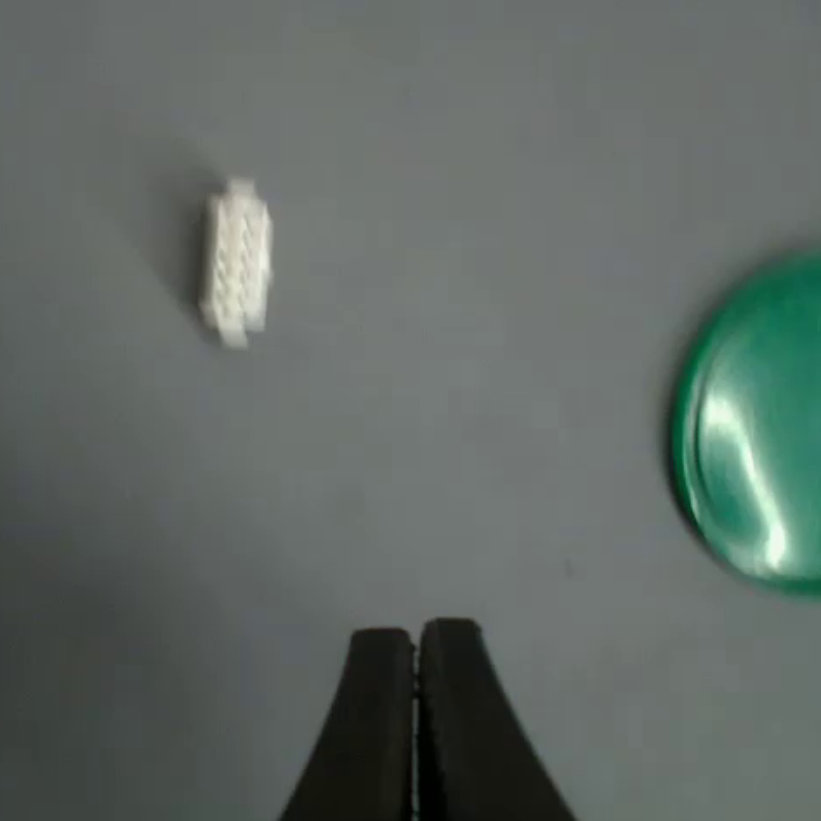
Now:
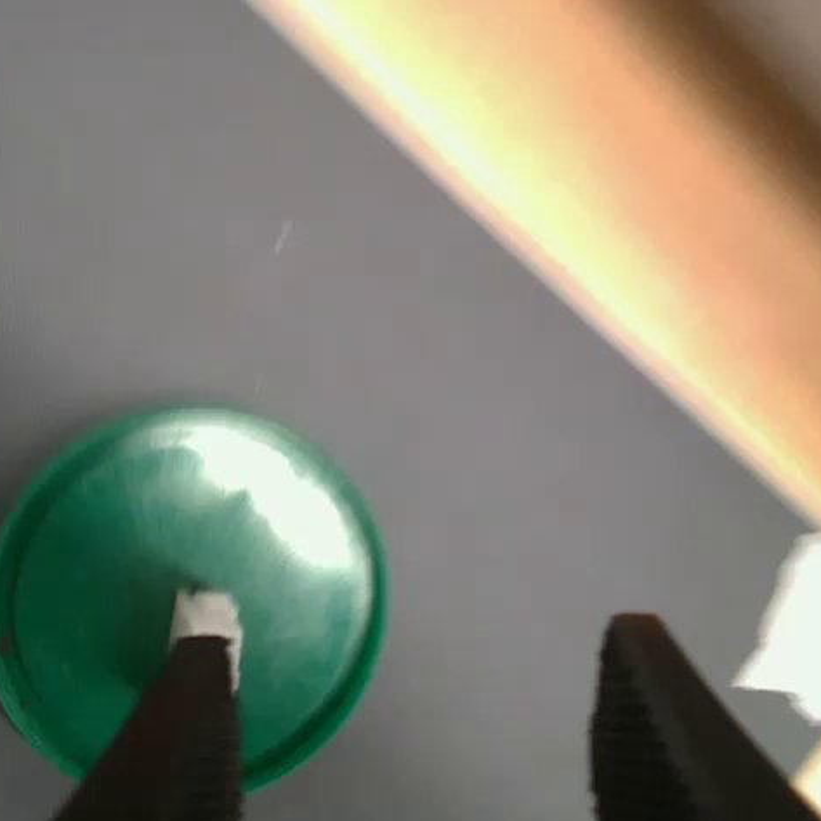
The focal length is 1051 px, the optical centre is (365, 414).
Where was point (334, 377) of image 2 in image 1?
out of view
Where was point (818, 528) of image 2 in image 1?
out of view
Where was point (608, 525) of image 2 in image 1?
out of view
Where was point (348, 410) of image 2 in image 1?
out of view
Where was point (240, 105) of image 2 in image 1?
out of view
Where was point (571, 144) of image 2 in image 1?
out of view
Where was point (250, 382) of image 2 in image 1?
out of view
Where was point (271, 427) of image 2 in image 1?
out of view
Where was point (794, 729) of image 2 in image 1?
out of view
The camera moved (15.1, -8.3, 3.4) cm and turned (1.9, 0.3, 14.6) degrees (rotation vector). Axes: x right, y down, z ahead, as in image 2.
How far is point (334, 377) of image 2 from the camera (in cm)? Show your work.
In image 1: out of view, so can't triangulate
Estimated depth ≈ 24.8 cm
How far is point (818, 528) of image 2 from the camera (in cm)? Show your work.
In image 1: out of view, so can't triangulate
Estimated depth ≈ 28.1 cm
